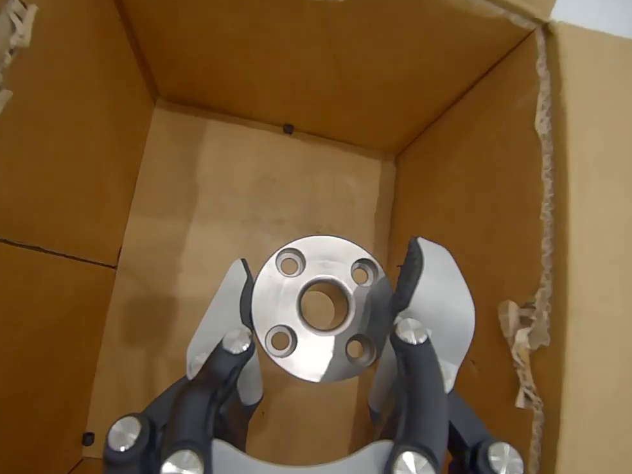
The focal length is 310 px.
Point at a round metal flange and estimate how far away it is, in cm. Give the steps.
Position in the image: (331, 266)
Opposite edges: (316, 382), (325, 235)
Span in the image = sqrt((325 - 316)**2 + (382 - 235)**2) = 147 px
Physical span ~ 5.5 cm
Distance = focal length * physical span / span in the image = 310 * 5.5 / 147 = 11.6 cm
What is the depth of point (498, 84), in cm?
16.2
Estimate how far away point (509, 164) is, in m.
0.150
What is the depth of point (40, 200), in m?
0.137
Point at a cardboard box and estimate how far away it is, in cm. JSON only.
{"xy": [117, 153], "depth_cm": 20.0}
